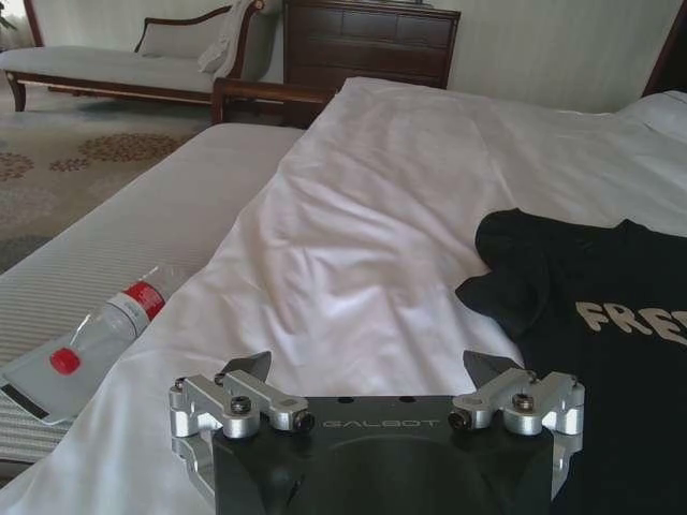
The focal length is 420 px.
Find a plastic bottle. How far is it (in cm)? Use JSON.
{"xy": [111, 327], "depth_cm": 54.9}
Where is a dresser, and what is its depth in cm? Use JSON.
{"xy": [337, 40], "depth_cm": 282.2}
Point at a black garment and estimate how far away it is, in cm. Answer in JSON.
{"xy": [590, 299], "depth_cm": 48.0}
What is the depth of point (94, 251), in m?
0.80
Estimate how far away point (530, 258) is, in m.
0.46
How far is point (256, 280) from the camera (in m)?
0.44
